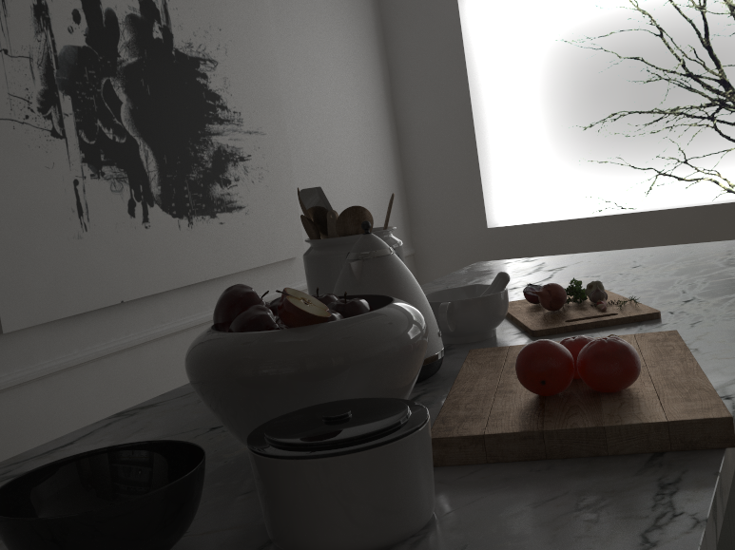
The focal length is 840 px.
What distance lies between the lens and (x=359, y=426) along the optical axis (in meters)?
0.69

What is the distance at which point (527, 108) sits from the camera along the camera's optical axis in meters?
4.70

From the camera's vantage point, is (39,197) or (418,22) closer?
(39,197)

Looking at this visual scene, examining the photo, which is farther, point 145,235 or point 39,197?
point 145,235

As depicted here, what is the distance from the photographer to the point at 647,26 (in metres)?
4.32

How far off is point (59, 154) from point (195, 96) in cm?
70

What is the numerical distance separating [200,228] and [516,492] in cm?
247

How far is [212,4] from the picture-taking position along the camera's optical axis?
3.23m

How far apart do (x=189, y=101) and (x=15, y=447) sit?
53.2 inches

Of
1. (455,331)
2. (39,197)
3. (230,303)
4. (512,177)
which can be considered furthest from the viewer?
(512,177)

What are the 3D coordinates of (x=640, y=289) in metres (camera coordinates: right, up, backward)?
(0.55, -0.03, -1.70)

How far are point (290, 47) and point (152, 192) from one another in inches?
47.9

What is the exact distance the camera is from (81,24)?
265 centimetres

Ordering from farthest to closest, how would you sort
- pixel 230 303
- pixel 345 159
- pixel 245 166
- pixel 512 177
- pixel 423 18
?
1. pixel 512 177
2. pixel 423 18
3. pixel 345 159
4. pixel 245 166
5. pixel 230 303

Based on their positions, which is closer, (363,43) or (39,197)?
(39,197)

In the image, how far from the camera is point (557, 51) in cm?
456

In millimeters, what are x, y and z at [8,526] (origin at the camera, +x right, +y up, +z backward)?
(-269, -189, -645)

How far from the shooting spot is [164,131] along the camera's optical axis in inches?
116

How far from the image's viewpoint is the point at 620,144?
4.49 m

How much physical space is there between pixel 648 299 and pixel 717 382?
0.60m

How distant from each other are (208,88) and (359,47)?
1.38m

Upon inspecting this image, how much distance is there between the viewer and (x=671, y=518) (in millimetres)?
654

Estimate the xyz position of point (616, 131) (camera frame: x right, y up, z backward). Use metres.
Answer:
(1.34, 0.77, -4.49)
